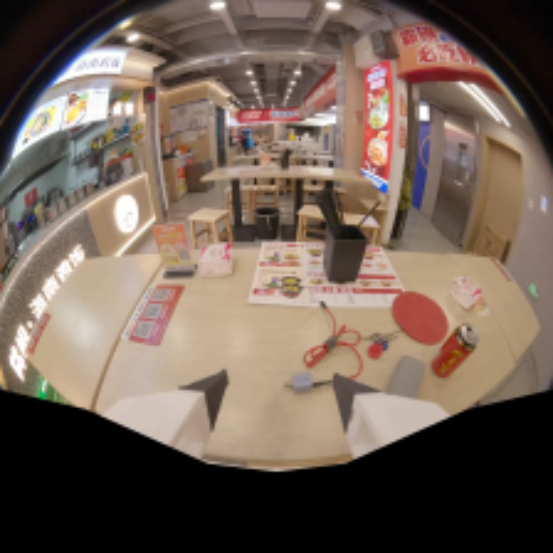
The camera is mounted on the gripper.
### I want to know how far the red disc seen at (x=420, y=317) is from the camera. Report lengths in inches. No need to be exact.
17 inches

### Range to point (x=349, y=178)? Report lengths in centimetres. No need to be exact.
181 centimetres

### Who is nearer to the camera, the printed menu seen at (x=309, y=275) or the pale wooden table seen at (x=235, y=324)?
the pale wooden table

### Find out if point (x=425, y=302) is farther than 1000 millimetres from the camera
no

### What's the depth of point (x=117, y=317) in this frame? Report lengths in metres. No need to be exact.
0.44 metres

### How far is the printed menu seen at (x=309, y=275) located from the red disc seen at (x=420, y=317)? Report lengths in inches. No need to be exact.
12 inches

